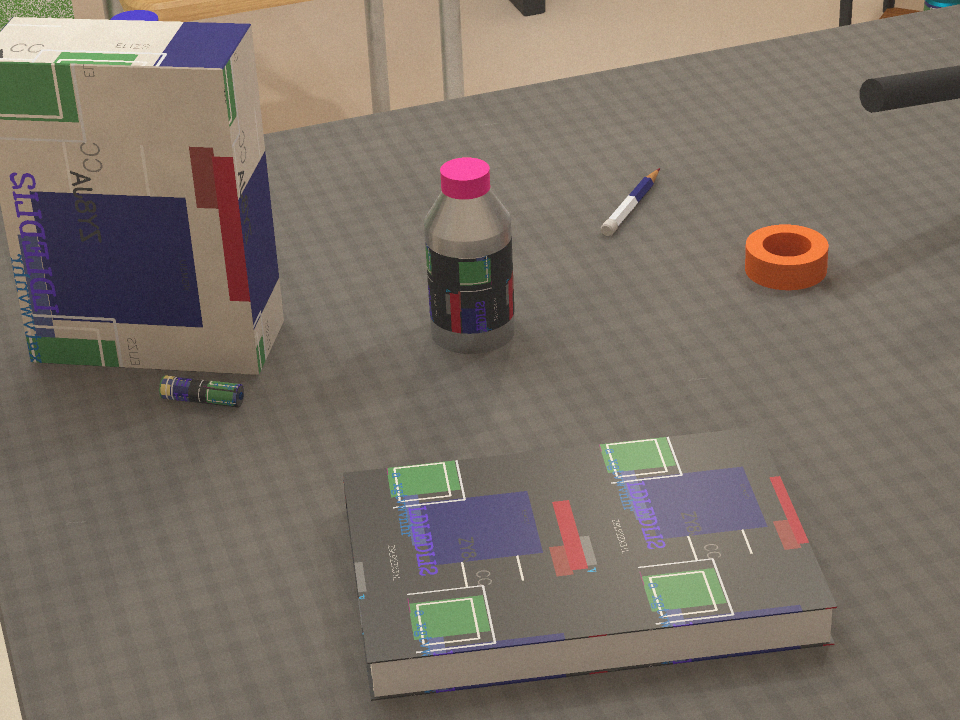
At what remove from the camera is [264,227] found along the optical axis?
4.118ft

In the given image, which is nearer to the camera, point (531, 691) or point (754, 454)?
point (531, 691)

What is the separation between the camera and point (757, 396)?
1.220 meters

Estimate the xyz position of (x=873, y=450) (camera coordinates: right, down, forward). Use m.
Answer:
(0.226, 0.052, 1.168)

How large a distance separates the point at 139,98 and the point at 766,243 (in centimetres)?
43.0

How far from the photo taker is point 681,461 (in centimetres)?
112.5

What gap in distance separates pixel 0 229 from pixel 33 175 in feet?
0.784

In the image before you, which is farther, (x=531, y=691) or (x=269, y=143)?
(x=269, y=143)

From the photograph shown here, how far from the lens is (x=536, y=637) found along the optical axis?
3.298ft

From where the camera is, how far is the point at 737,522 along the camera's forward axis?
1076mm

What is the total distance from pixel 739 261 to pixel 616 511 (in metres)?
0.320

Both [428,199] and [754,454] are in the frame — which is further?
[428,199]

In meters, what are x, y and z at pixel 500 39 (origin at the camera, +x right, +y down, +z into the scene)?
(0.035, -0.547, 3.466)

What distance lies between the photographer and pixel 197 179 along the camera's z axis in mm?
1191

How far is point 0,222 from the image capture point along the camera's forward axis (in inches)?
56.85

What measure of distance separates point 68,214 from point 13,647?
0.289m

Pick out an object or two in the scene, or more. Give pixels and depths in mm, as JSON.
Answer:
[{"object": "book", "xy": [579, 563], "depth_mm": 1053}]

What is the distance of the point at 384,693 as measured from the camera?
3.310 feet
